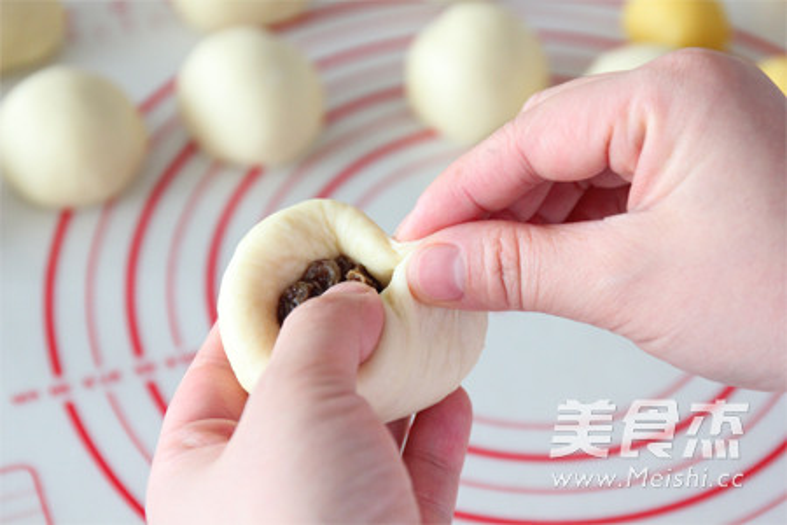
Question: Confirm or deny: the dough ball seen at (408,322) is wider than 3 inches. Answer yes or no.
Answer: no

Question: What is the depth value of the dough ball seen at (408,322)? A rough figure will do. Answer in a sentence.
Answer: Relative to the camera, the dough ball seen at (408,322) sits at a depth of 13 inches.

